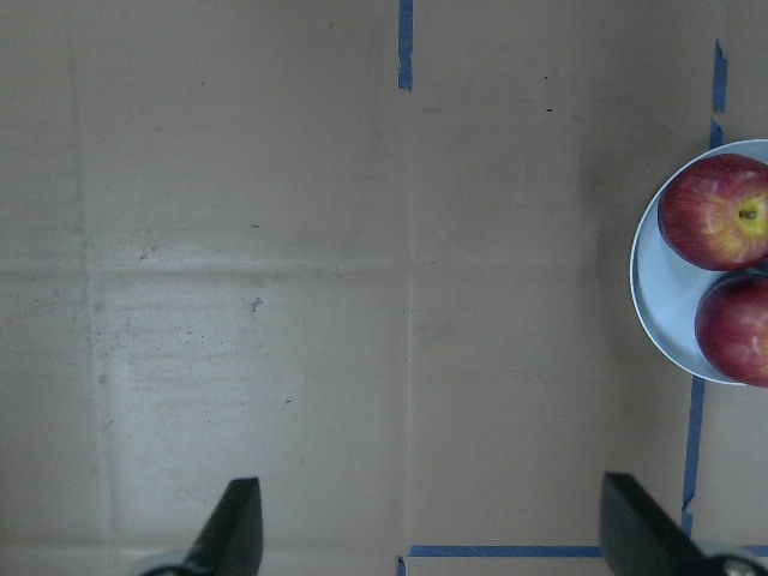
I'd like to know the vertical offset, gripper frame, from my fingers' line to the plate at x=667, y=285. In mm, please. up 34 mm
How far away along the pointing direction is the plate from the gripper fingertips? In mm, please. around 271 mm
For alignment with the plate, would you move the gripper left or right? right
